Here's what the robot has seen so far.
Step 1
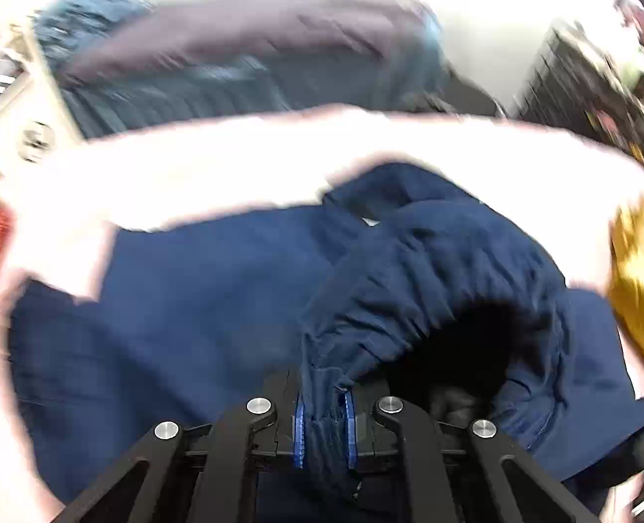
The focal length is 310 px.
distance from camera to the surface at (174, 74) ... 80.2 centimeters
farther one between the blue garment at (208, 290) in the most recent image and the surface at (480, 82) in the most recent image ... The surface at (480, 82) in the most recent image
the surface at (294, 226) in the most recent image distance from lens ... 27.7 centimeters
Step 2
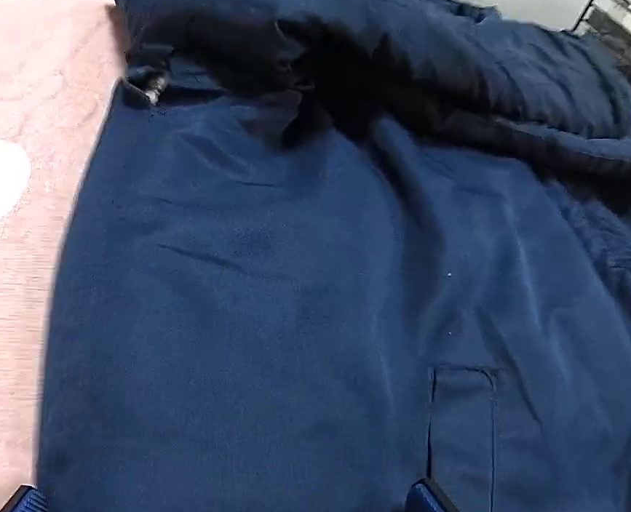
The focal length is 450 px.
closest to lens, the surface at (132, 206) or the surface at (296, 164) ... The surface at (132, 206)
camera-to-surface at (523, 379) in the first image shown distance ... 10.2 centimeters
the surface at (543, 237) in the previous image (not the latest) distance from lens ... 33.2 centimeters
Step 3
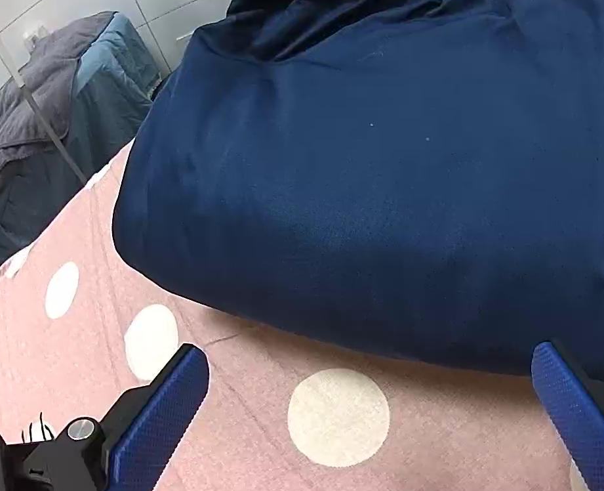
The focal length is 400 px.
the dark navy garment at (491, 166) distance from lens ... 15.2 centimeters
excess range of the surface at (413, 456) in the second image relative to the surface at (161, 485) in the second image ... 2.8 centimeters
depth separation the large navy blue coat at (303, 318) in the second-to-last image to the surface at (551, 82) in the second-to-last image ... 15.3 centimeters
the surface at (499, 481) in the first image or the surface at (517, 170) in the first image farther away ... The surface at (517, 170) in the first image
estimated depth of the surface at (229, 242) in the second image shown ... 14.2 centimeters
